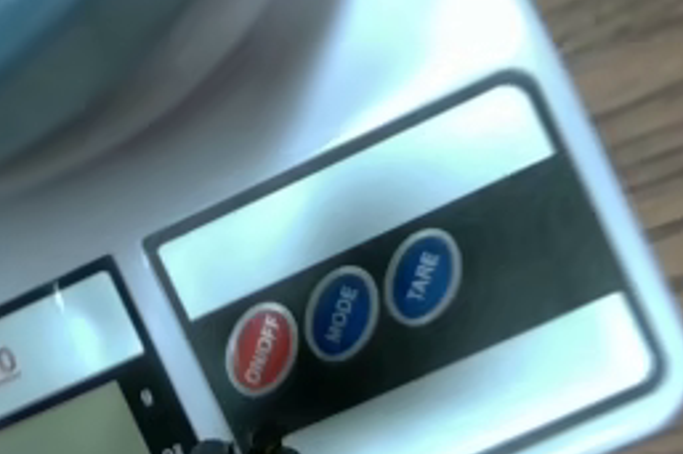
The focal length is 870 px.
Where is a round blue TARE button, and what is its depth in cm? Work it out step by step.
Location: (423, 277)
Opposite edges: (401, 323), (446, 232)
Span in the image = √((446 − 401)² + (323 − 232)²) = 102 px
Real span ≈ 1.6 cm
Distance from the camera = focal length × real span / span in the image = 870 × 1.6 / 102 = 13.6 cm
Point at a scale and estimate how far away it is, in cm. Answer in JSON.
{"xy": [341, 272], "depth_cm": 14.0}
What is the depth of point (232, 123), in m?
0.14
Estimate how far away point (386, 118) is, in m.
0.14
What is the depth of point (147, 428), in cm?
14.3
